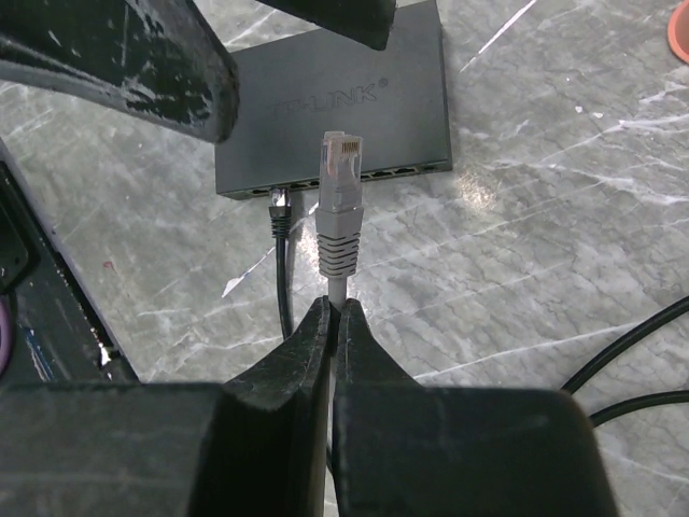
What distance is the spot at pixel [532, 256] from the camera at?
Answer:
about 24.9 cm
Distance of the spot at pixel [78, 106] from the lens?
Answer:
about 37.7 cm
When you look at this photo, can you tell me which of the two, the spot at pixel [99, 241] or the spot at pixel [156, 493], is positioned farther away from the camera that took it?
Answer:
the spot at pixel [99, 241]
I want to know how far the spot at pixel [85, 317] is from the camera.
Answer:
about 35.6 cm
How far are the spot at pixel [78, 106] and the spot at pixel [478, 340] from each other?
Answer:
about 39.2 cm
